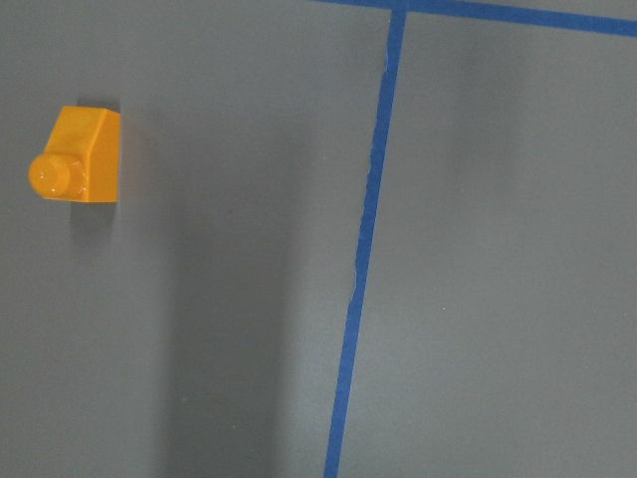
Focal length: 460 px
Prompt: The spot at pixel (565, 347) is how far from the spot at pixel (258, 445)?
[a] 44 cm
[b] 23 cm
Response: b

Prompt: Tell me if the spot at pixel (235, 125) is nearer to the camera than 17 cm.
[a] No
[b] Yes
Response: a

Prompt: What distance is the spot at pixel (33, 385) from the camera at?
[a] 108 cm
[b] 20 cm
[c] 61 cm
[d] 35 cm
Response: d

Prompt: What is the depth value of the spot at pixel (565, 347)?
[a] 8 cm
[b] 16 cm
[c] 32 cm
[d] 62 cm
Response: c

